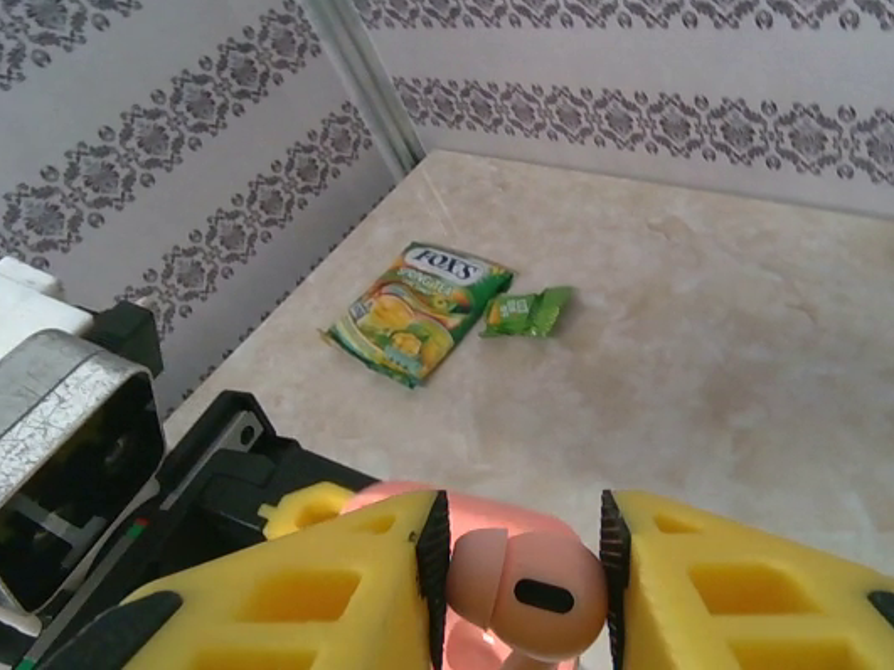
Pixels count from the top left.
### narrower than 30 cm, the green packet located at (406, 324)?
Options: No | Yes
Yes

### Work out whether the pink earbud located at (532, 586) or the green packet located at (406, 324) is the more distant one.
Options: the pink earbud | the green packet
the green packet

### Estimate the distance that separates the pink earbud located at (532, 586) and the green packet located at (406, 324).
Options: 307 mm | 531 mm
531 mm

